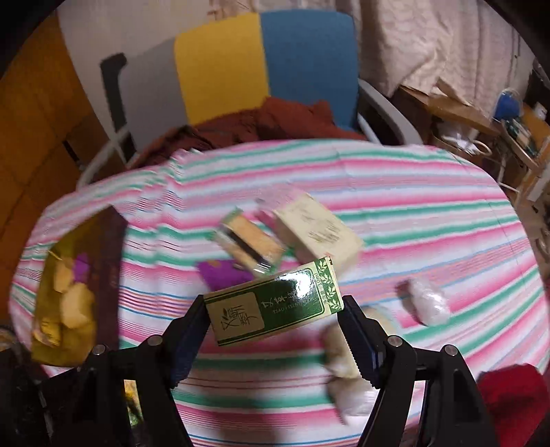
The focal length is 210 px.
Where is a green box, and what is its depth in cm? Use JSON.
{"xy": [275, 305], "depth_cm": 10.1}
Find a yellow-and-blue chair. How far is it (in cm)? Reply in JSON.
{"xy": [264, 65], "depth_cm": 61.8}
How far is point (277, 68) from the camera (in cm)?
62.6
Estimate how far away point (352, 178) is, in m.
0.329
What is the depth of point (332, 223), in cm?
23.0
